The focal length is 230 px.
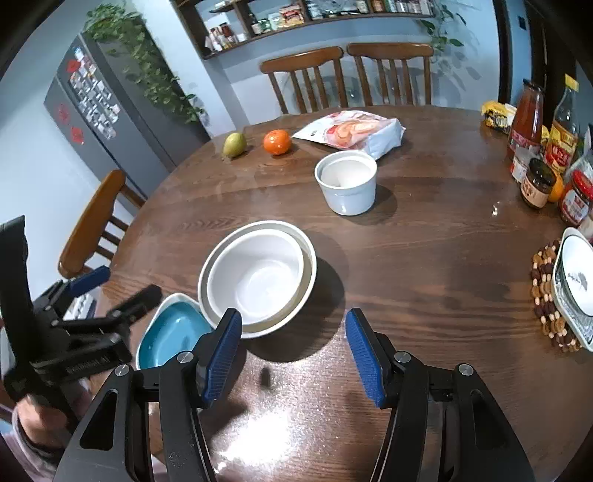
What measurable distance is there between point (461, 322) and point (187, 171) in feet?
2.360

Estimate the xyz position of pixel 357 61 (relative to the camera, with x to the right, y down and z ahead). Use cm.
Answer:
(30.7, -94.1, 79.5)

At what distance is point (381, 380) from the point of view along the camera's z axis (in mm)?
72

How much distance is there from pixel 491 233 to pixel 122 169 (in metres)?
1.831

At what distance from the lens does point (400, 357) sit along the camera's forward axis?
0.079 metres

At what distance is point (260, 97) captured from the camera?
4.133 ft

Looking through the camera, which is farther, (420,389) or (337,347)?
(337,347)

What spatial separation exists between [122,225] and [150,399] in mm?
792

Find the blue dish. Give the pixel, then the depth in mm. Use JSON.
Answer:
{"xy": [171, 334], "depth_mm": 277}

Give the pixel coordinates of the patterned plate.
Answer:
(575, 282)

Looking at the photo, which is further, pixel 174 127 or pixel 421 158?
pixel 174 127

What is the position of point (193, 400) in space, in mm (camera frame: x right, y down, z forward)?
(-35, 51, 62)

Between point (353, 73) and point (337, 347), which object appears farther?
point (353, 73)

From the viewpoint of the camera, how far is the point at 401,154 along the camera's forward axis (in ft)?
1.199

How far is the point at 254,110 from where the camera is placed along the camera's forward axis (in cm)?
135.6

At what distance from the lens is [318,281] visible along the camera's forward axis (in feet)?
0.915

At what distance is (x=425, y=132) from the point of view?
0.387 m

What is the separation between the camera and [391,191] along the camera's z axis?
0.324 m

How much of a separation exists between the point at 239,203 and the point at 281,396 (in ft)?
1.094
